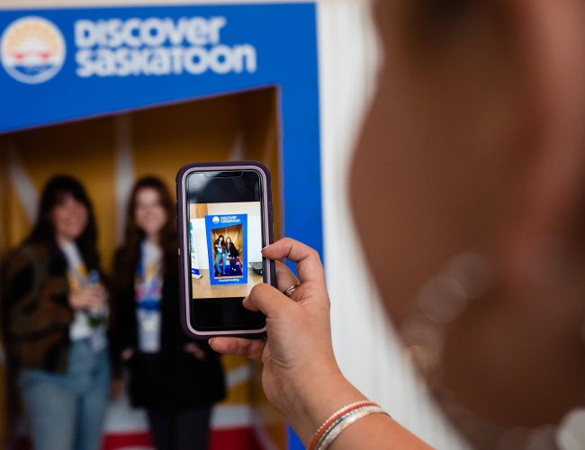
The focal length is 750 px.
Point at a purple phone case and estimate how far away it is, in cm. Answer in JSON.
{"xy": [185, 253], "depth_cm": 65.3}
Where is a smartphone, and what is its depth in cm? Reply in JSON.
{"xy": [223, 246], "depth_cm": 65.9}
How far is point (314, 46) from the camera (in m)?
0.969
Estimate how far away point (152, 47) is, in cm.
94.4
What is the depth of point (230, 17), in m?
0.952
